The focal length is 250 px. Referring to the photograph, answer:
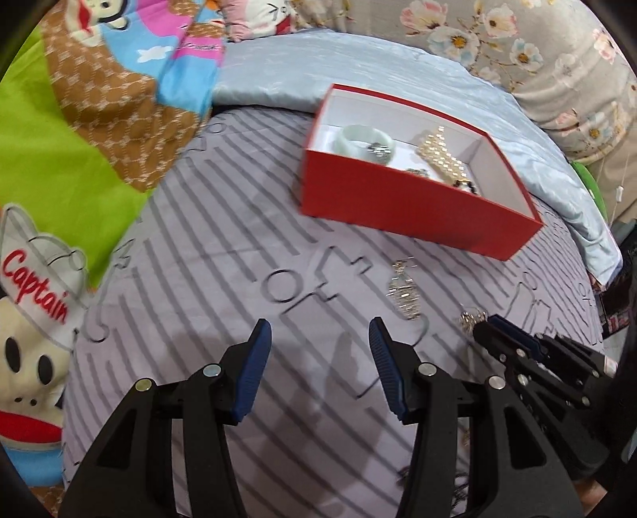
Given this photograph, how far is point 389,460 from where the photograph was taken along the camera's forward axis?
0.374ft

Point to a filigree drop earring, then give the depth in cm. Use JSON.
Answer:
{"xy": [404, 295], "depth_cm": 17.8}

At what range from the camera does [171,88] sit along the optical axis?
25.0cm

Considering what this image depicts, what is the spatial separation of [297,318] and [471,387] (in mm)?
114

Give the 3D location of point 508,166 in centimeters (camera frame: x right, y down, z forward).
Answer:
(22.9, -11.1, 21.4)

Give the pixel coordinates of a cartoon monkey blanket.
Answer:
(60, 159)

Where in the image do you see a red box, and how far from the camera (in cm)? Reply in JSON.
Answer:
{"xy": [418, 211], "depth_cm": 18.1}

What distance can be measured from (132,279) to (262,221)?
11.8 centimetres

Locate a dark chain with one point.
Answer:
(406, 474)

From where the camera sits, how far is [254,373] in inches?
3.46

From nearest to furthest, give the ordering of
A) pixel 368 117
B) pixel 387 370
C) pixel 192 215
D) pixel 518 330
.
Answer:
pixel 387 370
pixel 518 330
pixel 192 215
pixel 368 117

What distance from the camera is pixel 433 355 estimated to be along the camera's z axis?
0.155m

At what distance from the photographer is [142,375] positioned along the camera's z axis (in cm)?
11.7

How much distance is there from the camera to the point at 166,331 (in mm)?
137

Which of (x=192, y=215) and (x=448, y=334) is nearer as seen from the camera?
(x=448, y=334)

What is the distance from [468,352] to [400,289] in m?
0.078

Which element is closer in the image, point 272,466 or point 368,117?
point 272,466

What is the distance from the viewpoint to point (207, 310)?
150 millimetres

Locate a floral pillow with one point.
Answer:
(538, 48)

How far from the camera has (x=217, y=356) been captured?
0.136 meters

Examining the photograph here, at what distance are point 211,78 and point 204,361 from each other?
1.277 feet

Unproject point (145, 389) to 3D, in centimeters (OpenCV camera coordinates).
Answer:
(-6.0, 4.5, 6.0)
